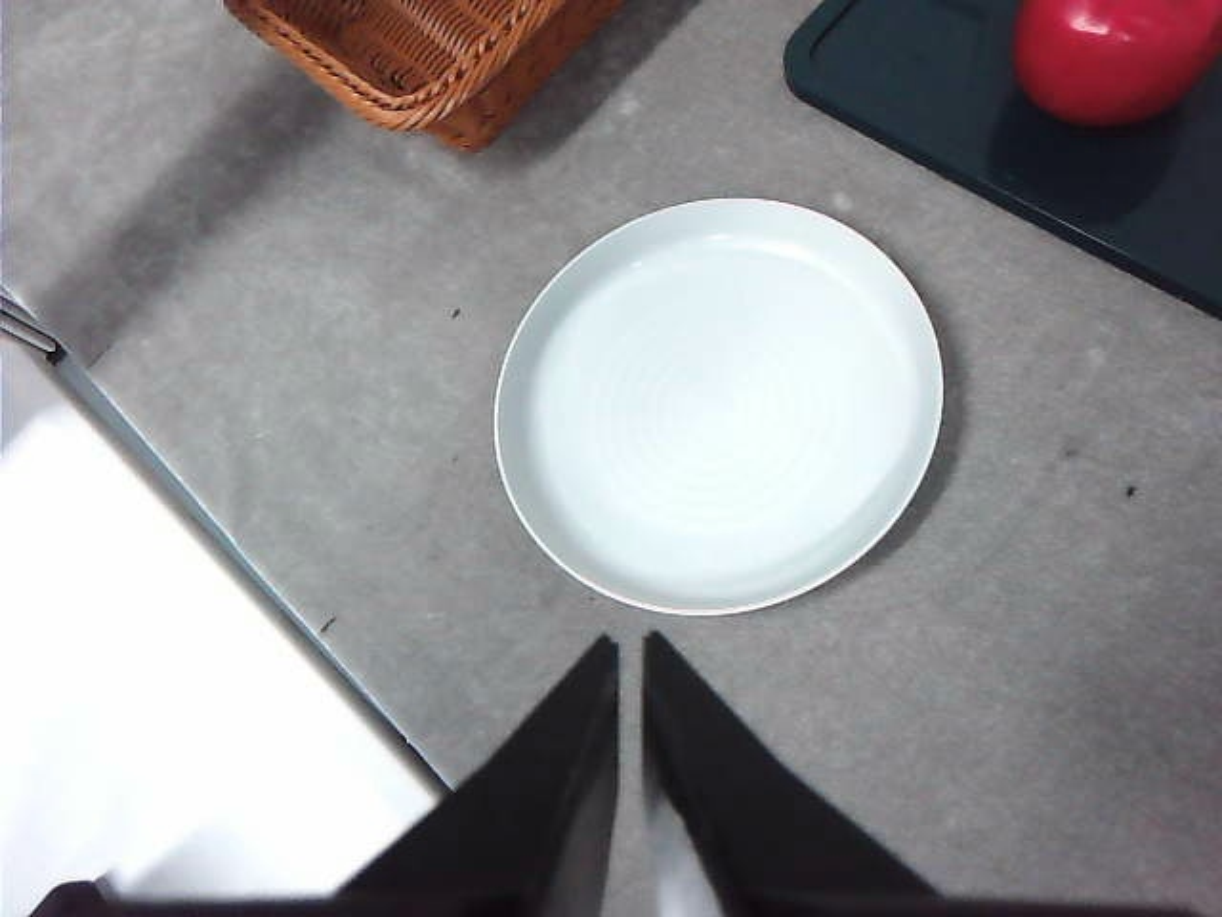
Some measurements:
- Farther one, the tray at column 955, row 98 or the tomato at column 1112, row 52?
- The tray
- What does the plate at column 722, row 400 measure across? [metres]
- 0.185 metres
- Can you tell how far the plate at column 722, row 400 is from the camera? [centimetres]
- 36.8 centimetres
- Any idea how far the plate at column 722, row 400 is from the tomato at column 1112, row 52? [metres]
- 0.192 metres
